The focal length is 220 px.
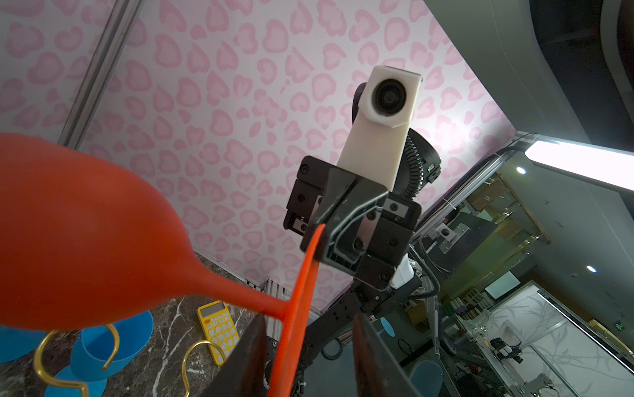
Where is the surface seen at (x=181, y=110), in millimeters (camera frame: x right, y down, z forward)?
(-364, -234, 635)

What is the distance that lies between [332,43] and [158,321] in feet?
2.553

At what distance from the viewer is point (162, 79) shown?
600 mm

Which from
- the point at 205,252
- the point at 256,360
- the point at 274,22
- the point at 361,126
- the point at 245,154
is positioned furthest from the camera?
the point at 205,252

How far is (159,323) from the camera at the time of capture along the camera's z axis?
1.673ft

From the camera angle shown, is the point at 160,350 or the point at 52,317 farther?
the point at 160,350

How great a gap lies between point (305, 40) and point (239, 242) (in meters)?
0.638

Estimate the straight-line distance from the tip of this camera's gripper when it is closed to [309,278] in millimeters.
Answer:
20

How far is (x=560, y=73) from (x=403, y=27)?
2.341 metres

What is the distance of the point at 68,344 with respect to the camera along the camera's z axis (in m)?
0.389

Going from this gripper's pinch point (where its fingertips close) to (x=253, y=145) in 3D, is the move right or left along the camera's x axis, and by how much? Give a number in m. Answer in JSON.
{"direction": "left", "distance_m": 0.169}

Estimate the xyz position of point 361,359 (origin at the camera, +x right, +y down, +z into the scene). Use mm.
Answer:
(19, 53, 79)

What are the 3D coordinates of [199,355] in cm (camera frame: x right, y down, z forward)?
(-25.5, 34.4, 52.0)

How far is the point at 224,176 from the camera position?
0.720 meters

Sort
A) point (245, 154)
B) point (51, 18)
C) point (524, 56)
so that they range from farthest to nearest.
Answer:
point (524, 56)
point (245, 154)
point (51, 18)

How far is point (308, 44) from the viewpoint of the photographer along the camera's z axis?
595 mm

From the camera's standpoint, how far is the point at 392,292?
0.464 metres

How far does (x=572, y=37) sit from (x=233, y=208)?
2.732 m

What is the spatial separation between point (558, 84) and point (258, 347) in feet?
9.887

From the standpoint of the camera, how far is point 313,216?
11.4 cm

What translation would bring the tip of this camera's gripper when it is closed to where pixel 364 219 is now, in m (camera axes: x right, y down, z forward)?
(0.042, -0.037, 0.067)

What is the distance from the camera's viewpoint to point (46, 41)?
43.3 cm

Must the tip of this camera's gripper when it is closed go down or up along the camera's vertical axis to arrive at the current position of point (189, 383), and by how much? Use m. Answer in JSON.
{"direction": "down", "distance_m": 0.314}

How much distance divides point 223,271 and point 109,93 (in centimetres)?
57.7

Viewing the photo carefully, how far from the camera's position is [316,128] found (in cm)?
68.1

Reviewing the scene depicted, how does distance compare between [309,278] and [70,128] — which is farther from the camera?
[70,128]

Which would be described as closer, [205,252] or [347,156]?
[347,156]
